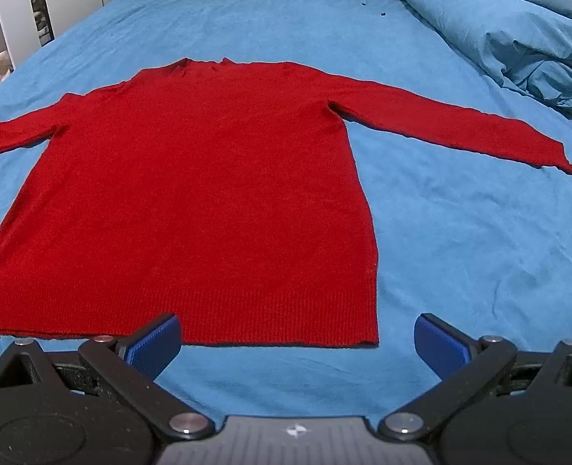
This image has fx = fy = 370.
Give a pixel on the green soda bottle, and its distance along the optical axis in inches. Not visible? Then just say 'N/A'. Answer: N/A
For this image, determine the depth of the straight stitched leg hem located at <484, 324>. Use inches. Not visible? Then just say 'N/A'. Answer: N/A
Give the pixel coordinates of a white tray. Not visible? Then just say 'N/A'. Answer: N/A
